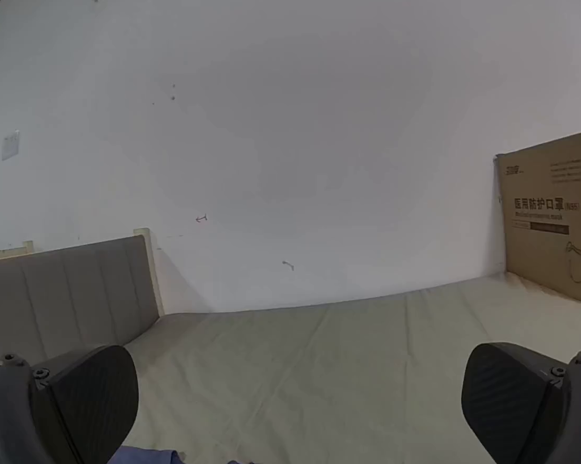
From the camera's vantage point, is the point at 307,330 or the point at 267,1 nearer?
the point at 307,330

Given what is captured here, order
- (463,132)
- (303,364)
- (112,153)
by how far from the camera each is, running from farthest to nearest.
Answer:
1. (112,153)
2. (463,132)
3. (303,364)

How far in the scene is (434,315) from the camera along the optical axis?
836 millimetres

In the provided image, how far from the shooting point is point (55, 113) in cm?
124.4

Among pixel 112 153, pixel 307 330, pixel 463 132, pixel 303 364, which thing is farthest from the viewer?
pixel 112 153

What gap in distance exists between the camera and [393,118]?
1.07 meters

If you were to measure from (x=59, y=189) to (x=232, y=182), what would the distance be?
1.01m

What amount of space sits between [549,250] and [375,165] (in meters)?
0.73

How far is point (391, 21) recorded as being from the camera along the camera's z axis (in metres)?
1.02

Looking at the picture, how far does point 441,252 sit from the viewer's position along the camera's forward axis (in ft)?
3.61

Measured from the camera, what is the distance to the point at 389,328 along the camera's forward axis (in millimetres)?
812

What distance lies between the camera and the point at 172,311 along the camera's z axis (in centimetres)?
125.0

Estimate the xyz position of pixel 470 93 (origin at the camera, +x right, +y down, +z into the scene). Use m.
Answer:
(0.766, -0.574, 1.014)

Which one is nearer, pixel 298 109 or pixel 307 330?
pixel 307 330

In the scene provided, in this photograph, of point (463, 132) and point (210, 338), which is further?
point (463, 132)

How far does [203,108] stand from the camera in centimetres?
115.1

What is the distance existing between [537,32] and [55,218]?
2.71 metres

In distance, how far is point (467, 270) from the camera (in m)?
1.09

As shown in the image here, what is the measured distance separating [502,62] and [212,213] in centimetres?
146.8

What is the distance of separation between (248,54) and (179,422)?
1.29 meters

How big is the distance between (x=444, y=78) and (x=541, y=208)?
660mm

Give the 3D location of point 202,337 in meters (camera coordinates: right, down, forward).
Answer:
(-0.294, 0.356, 0.938)

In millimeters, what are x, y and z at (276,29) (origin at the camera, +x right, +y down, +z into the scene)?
(-67, -867, 1081)
